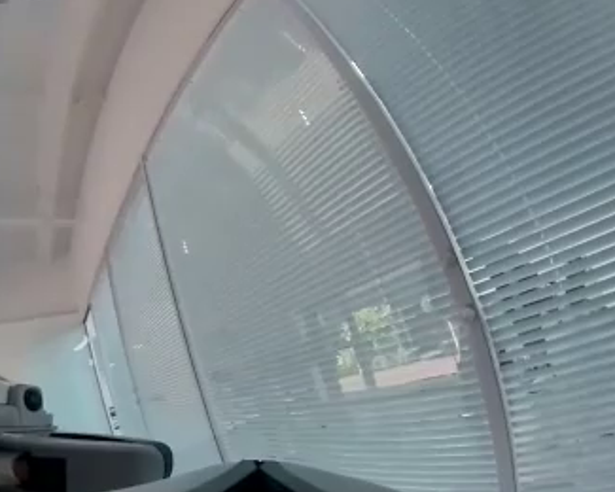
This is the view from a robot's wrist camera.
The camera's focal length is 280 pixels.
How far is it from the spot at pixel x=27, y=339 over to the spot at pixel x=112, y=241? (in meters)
About 2.57 m, straight-line.
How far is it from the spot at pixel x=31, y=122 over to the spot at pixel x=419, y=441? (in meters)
About 3.25 m, straight-line.
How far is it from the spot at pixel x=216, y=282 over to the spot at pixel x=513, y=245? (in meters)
About 0.90 m, straight-line.
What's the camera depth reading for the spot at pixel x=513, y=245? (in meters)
That's 0.47 m.
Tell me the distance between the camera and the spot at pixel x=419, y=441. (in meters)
Estimated at 0.53 m.
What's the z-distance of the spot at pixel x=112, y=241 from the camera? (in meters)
Looks like 1.87 m.
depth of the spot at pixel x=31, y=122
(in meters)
Around 1.81 m.
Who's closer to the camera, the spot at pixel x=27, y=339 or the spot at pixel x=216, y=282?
The spot at pixel x=216, y=282 is closer to the camera.
